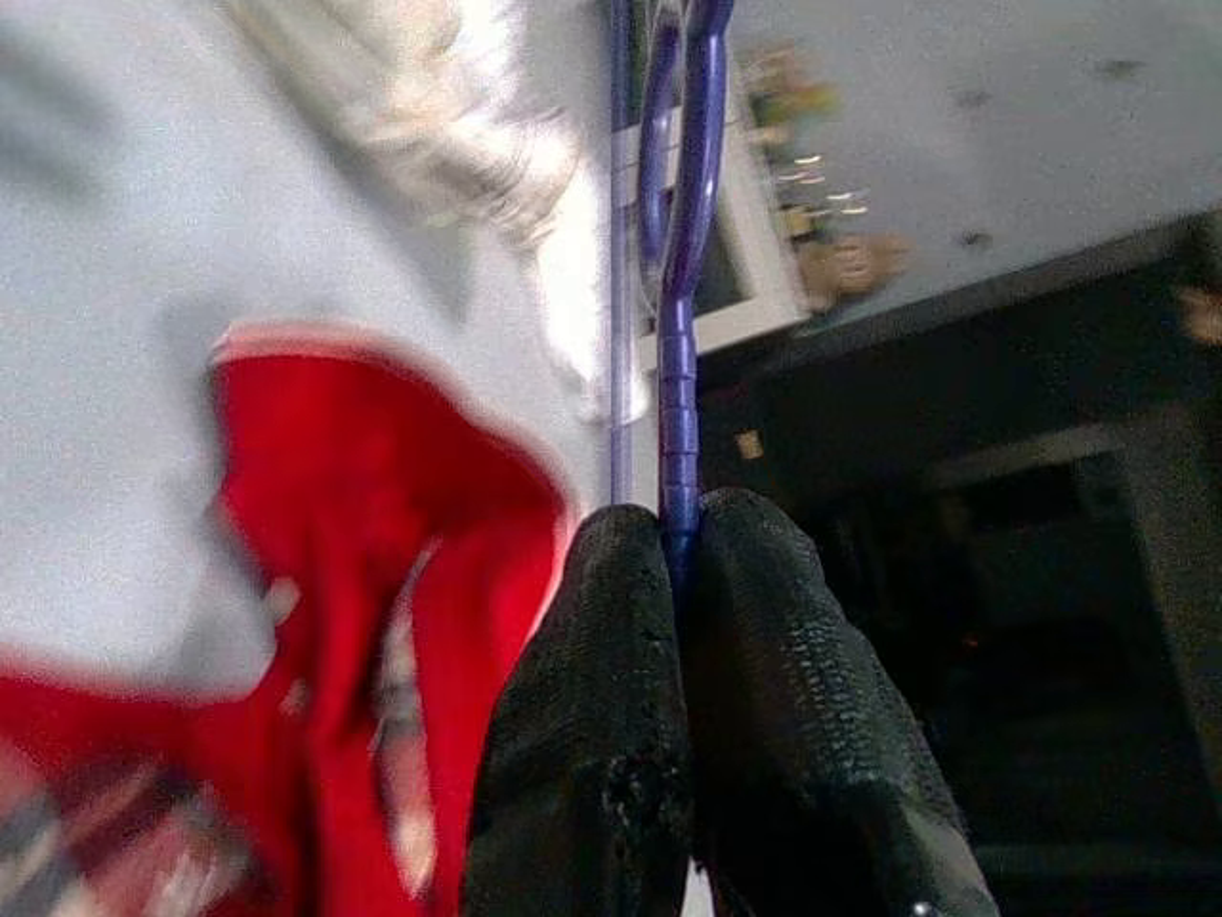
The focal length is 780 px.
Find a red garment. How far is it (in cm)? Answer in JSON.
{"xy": [358, 469], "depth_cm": 30.8}
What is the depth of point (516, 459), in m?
0.303
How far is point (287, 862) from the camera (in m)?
0.197
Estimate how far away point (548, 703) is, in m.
0.063
